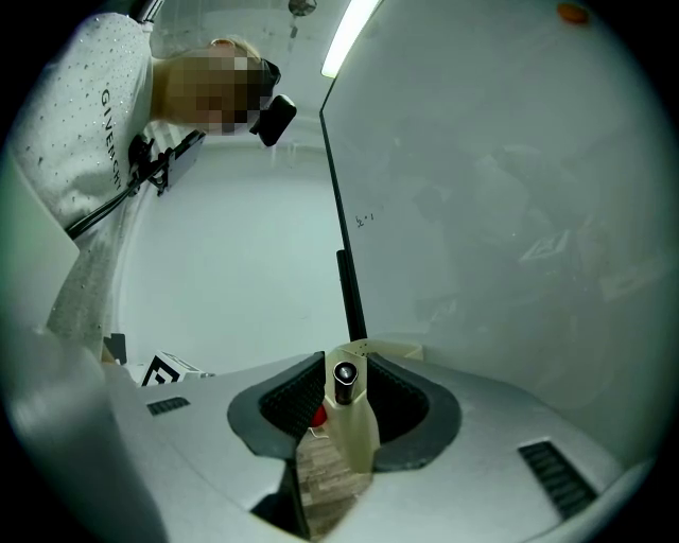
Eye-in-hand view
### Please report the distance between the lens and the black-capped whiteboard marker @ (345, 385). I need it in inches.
About 3.7 inches.

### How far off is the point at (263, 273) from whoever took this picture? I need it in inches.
Roughly 59.8 inches.

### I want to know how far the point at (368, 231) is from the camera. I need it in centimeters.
About 24.5 centimeters from the camera.

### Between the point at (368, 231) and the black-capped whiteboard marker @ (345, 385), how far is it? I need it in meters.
I'd say 0.209 meters.

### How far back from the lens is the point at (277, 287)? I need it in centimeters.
Maybe 152.7 centimeters.

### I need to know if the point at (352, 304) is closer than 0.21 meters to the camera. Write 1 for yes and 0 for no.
0

